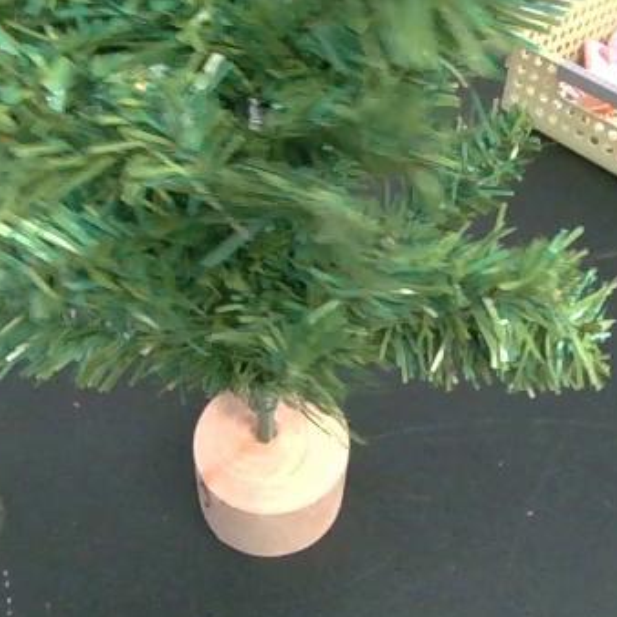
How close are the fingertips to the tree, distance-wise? 11.2 cm
